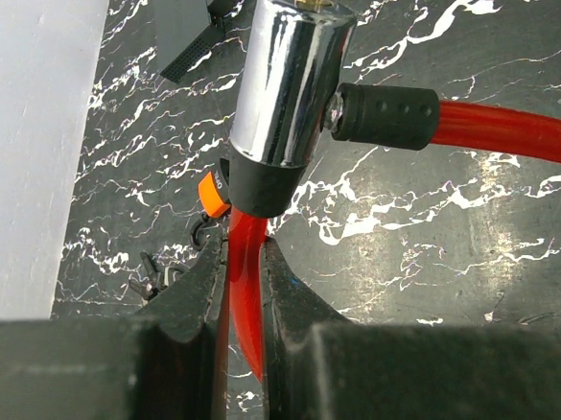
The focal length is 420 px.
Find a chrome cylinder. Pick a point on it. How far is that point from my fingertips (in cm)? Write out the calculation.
Where the fingertips would meet: at (244, 243), depth ~ 14.9 cm
Chrome cylinder: at (299, 32), depth ~ 9.5 cm
Forward = object depth - fingertip depth = 9.5 - 14.9 = -5.4 cm
Right of the fingertips ~ 1.3 cm
Down from the fingertips ~ -5.5 cm
Distance = sqrt(forward**2 + right**2 + down**2) = sqrt((-5.4)**2 + 1.3**2 + (-5.5)**2) = 7.8 cm
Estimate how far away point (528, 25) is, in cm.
26.6
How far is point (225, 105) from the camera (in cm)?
46.3
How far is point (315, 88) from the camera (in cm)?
10.3
